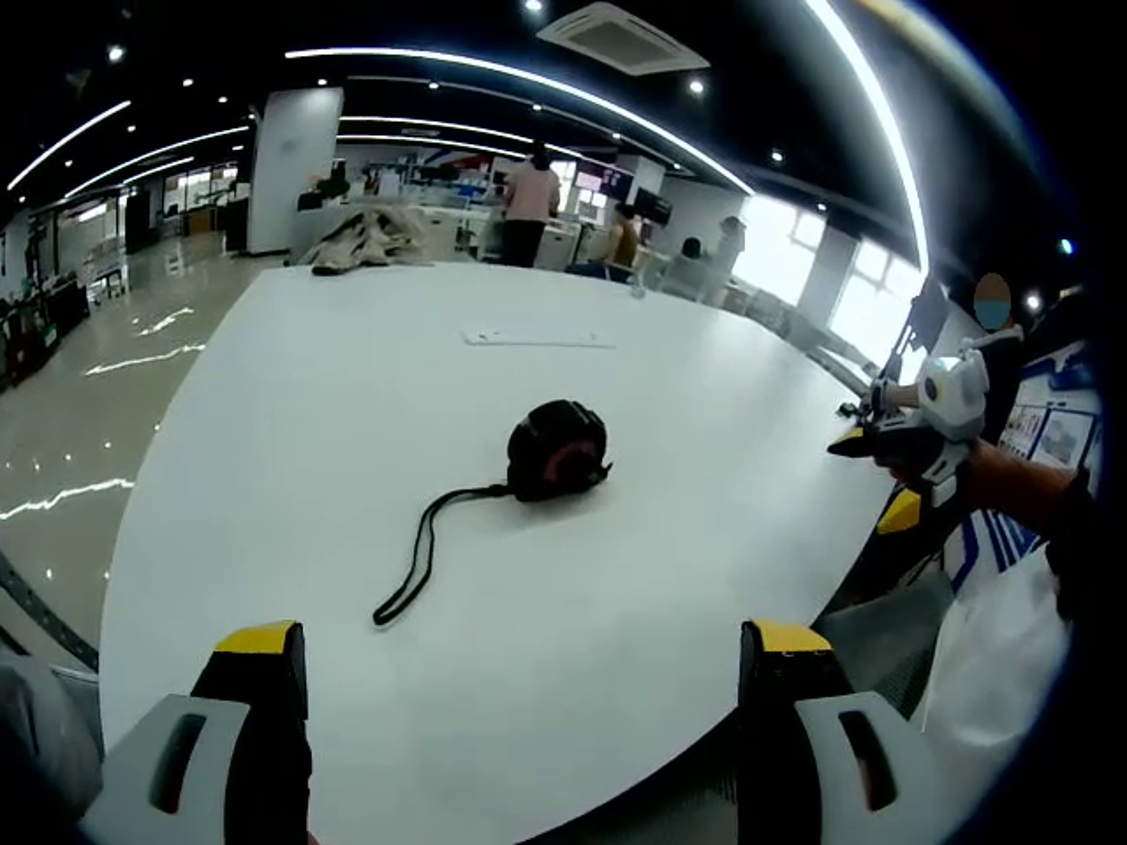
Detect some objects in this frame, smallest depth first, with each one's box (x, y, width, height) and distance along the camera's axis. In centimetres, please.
black tape measure: [373, 400, 238, 227], 30.1 cm
beige cloth: [298, 206, 130, 69], 91.3 cm

